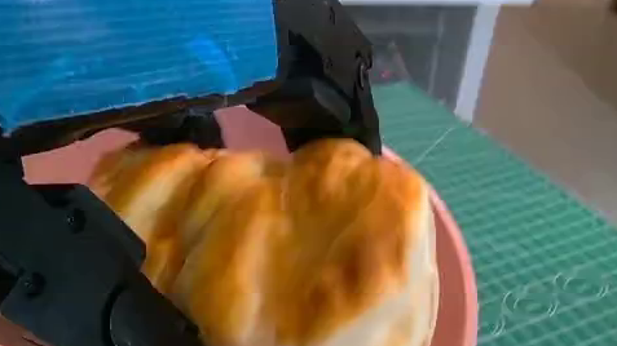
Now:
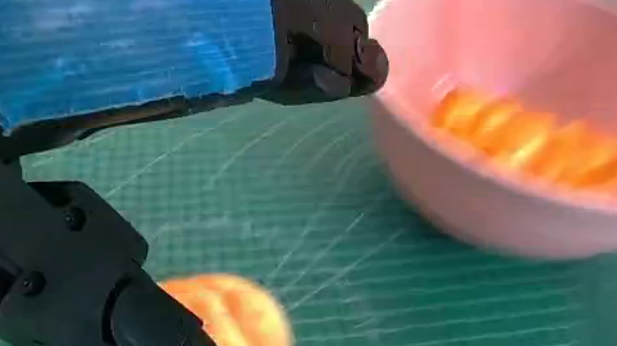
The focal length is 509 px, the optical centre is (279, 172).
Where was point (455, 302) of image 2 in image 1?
out of view
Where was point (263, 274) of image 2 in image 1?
out of view
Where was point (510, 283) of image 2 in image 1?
out of view
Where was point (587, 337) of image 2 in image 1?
out of view
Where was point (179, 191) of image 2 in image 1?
out of view
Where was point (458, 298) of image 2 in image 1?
out of view
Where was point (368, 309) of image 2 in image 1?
out of view
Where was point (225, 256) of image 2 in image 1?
out of view
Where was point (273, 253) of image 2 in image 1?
out of view
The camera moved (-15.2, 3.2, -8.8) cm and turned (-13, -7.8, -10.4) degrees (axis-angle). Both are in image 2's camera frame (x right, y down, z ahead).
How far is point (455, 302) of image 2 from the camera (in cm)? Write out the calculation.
Match in image 1: out of view, so can't triangulate
Depth ≈ 26.6 cm
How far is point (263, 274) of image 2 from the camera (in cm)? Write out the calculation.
Match in image 1: out of view, so can't triangulate
Depth ≈ 27.2 cm
